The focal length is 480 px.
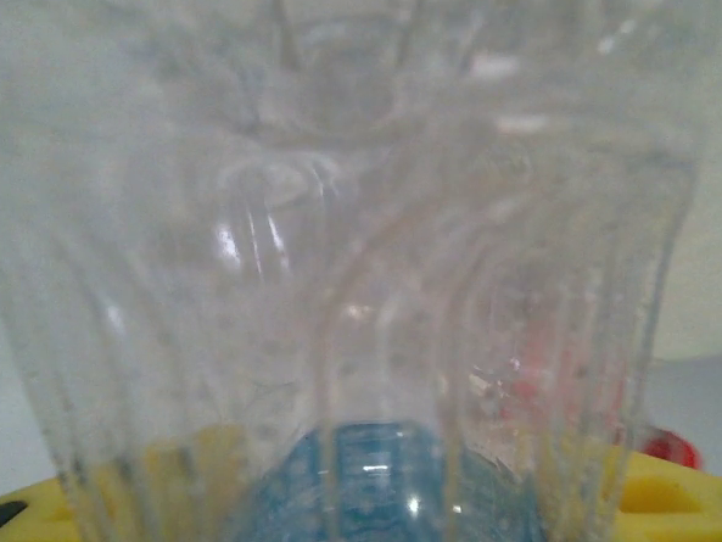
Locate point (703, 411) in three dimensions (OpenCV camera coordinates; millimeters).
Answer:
(250, 102, 341)

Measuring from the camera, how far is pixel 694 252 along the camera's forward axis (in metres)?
0.213

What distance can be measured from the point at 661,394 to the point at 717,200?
196 millimetres

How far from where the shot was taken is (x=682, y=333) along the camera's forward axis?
25.8 cm

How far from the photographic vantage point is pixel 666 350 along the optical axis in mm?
279

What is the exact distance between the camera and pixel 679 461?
265mm

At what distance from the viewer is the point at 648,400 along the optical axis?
330 mm

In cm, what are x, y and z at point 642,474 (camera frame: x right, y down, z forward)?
(4.1, 3.0, 6.9)

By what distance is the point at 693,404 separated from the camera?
340 mm

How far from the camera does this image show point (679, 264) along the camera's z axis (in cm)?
22.2

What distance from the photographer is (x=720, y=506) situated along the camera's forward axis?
0.060 metres

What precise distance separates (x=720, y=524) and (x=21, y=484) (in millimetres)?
248

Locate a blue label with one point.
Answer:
(390, 497)
